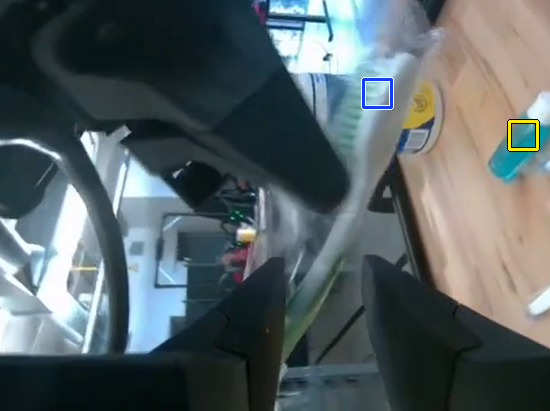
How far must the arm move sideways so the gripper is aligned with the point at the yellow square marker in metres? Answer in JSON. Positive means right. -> {"right_m": 0.200}
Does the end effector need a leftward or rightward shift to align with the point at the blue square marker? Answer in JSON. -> {"estimate": "right"}
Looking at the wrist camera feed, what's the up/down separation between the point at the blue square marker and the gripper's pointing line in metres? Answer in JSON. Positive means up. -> {"up_m": 0.046}
